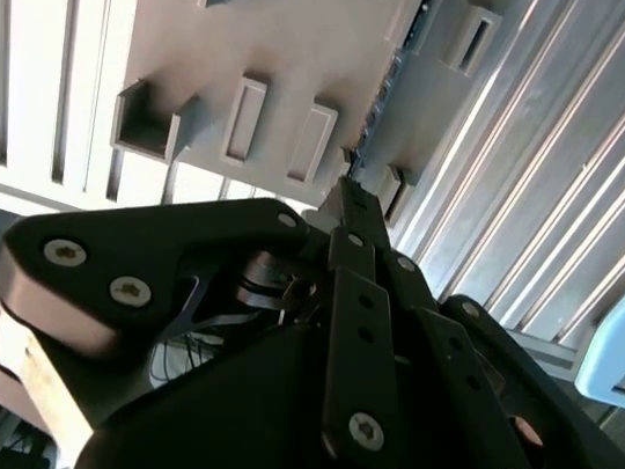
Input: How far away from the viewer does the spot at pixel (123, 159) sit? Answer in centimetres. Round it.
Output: 33
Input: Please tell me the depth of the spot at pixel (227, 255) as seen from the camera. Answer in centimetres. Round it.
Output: 10
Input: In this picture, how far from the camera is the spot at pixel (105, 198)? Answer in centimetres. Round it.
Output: 35
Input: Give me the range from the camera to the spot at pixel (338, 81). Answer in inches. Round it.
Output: 12
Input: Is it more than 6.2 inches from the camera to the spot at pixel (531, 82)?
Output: yes
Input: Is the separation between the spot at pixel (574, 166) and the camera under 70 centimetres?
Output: yes
